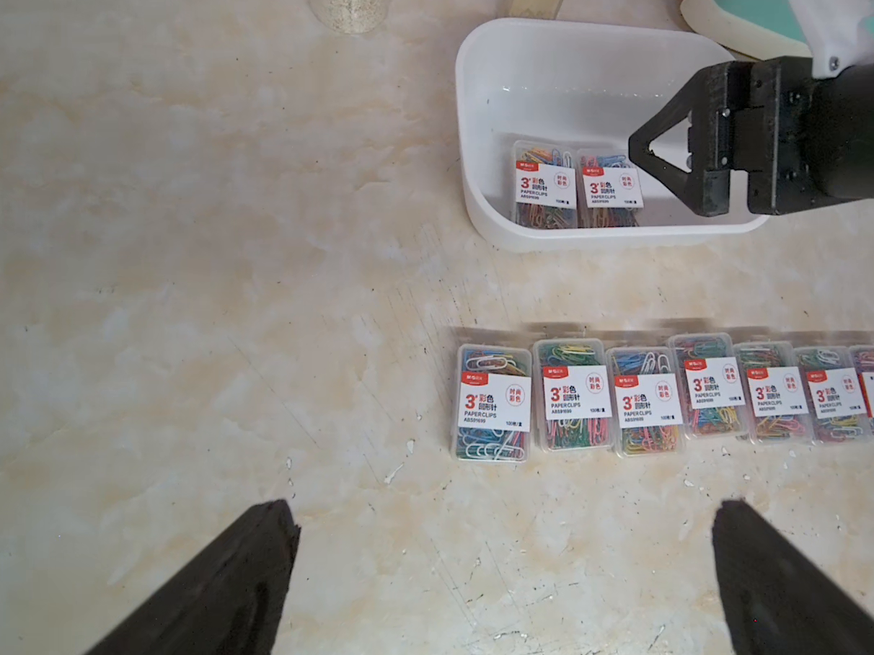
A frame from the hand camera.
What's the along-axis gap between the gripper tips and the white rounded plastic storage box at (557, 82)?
14.5 in

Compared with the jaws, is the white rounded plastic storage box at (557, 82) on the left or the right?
Right

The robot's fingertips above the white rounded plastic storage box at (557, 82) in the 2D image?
No

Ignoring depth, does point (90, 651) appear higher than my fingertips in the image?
No

